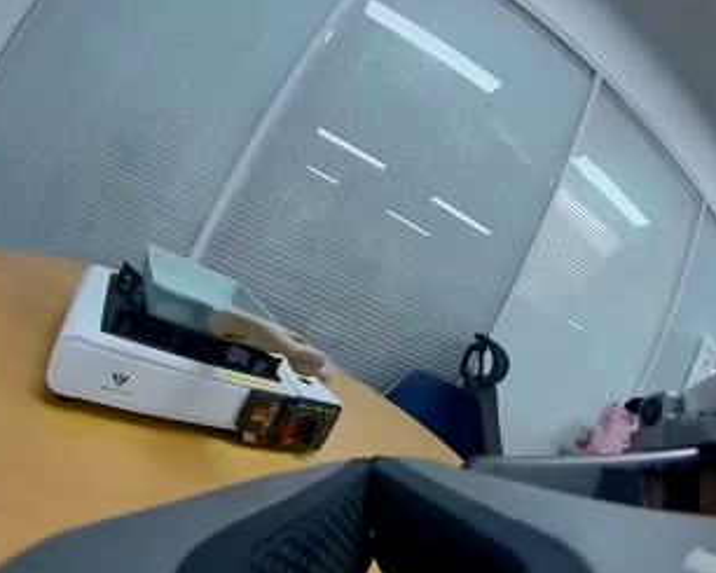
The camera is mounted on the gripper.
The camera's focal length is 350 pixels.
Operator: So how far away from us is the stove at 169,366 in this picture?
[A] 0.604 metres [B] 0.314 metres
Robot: [B]
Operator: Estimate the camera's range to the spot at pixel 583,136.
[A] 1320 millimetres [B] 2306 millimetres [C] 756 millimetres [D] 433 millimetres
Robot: [A]
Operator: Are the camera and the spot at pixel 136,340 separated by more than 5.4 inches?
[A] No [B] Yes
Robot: [B]
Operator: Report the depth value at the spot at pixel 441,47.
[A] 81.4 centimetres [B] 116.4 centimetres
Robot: [B]
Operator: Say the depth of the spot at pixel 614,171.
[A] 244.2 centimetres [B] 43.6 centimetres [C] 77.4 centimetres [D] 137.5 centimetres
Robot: [D]
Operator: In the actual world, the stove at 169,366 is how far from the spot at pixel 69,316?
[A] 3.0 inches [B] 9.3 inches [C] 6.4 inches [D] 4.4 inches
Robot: [D]
